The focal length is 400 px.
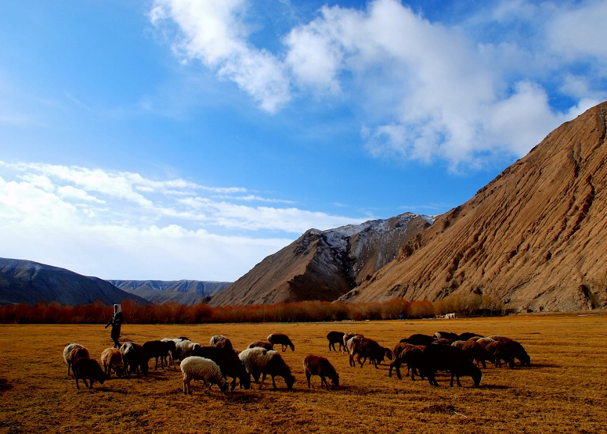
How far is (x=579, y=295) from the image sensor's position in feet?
222

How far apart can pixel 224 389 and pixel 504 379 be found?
9844mm

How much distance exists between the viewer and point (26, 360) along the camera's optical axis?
1812cm

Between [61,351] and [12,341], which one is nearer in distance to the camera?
[61,351]

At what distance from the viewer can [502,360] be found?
754 inches

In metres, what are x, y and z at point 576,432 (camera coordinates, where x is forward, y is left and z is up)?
(8.72, -5.97, -4.74)

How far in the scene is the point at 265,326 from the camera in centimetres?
5542

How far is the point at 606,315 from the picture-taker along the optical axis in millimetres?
55055

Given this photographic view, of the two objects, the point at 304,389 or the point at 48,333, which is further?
the point at 48,333

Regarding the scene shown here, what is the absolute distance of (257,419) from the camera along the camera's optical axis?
31.5ft

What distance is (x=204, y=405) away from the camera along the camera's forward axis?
10816 millimetres

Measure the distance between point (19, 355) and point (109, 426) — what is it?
1475cm

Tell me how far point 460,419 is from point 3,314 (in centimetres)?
9417

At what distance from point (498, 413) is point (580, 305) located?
231ft

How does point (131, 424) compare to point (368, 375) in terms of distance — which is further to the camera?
point (368, 375)

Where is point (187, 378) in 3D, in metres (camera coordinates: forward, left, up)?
(12.20, 3.53, -4.95)

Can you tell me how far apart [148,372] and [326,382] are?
7474mm

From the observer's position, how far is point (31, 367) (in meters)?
16.4

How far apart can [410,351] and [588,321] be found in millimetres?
41995

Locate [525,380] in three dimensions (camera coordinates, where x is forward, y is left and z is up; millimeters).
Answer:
(13936, -7779, -5735)

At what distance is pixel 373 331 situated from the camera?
37.5m

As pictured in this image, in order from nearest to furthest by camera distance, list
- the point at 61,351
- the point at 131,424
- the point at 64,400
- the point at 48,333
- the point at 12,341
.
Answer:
the point at 131,424
the point at 64,400
the point at 61,351
the point at 12,341
the point at 48,333

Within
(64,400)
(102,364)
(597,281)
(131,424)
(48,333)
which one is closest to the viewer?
(131,424)
